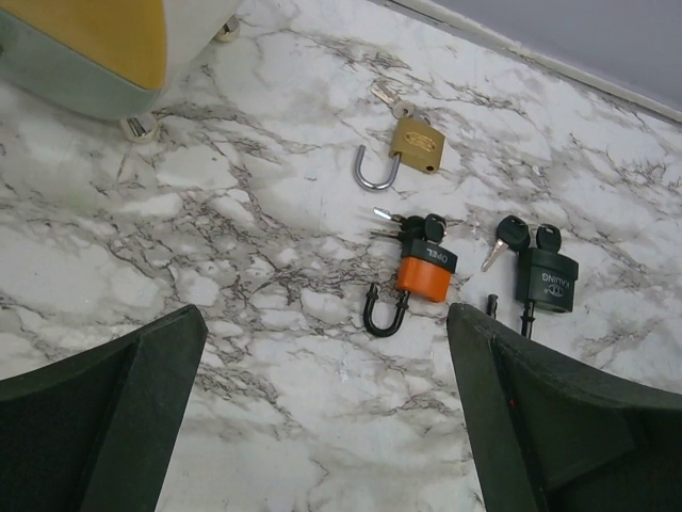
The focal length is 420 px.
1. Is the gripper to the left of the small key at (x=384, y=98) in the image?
yes
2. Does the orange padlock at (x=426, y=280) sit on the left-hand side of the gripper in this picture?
no
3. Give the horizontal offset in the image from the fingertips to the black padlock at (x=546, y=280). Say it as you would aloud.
right eighteen centimetres
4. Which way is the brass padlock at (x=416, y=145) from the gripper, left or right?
right
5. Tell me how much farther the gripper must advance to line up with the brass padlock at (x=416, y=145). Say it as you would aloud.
twenty-four centimetres
